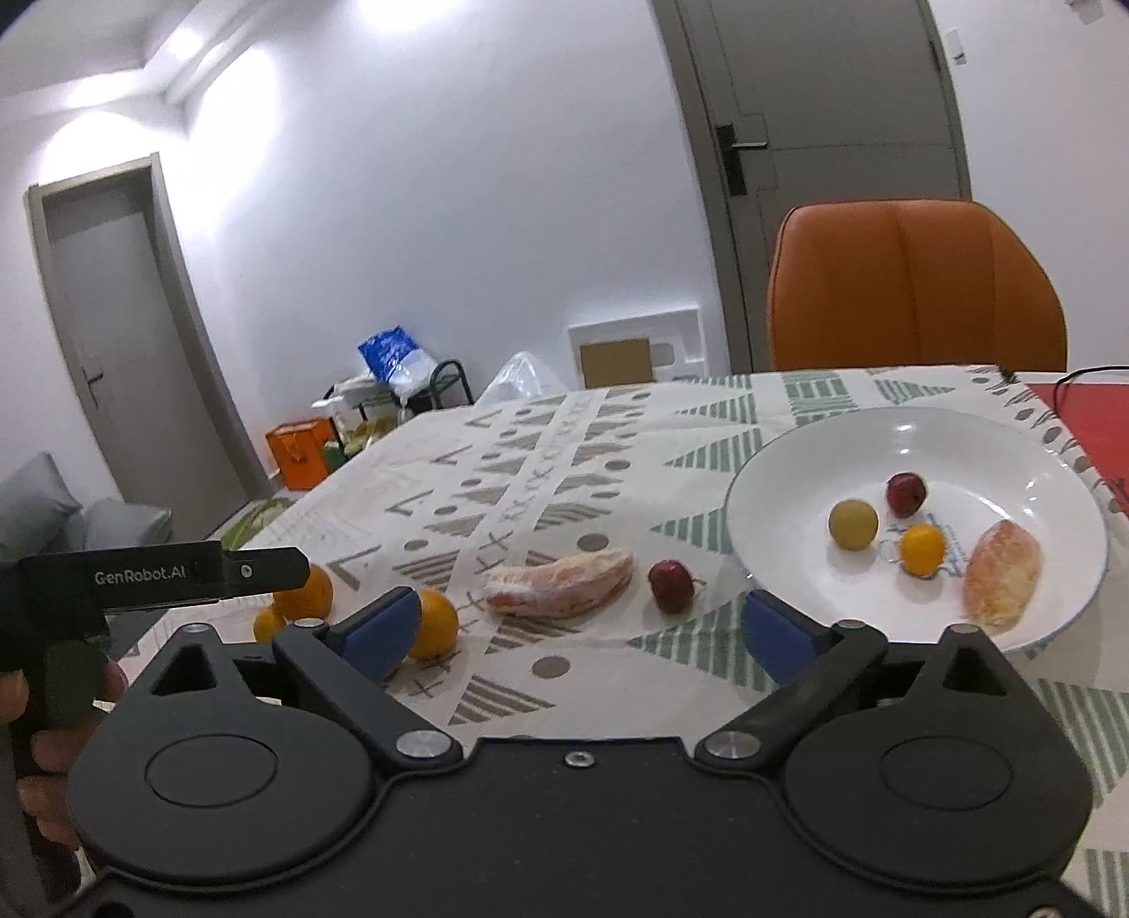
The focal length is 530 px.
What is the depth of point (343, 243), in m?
1.91
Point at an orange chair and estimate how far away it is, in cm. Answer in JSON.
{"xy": [910, 282], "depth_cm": 61.8}
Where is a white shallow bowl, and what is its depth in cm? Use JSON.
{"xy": [776, 466], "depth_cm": 28.9}
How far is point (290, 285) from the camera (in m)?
2.10
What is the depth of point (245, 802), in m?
0.04
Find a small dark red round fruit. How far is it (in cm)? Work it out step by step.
Pixel: (670, 585)
Endpoints: (663, 560), (684, 612)
Size in pixels = sqrt((684 - 663)^2 + (612 - 560)^2) = 56 px
Real size: about 2.8 cm
Depth = focal length * real size / size in pixels = 530 * 2.8 / 56 = 26.5 cm
